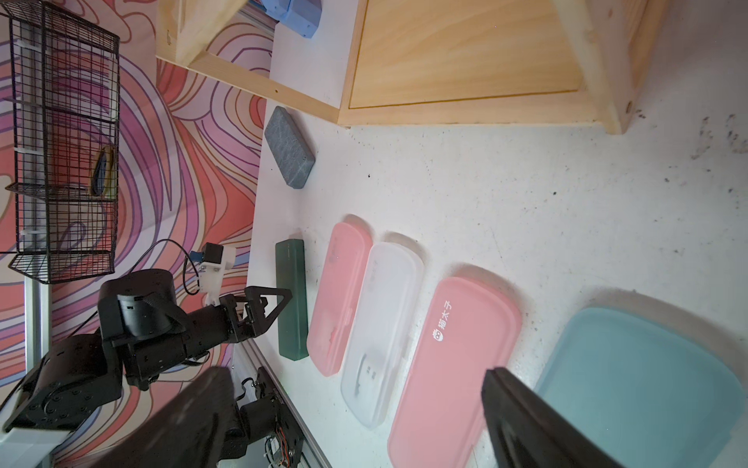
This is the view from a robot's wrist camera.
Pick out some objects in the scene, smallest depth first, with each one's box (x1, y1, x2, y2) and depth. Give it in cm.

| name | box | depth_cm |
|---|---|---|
| wooden shelf | [157, 0, 669, 134] | 18.0 |
| pink plastic case | [388, 277, 521, 468] | 23.1 |
| clear plastic case | [341, 242, 424, 429] | 31.1 |
| pink plastic case | [307, 222, 373, 376] | 37.2 |
| gray eraser block | [264, 106, 316, 189] | 47.0 |

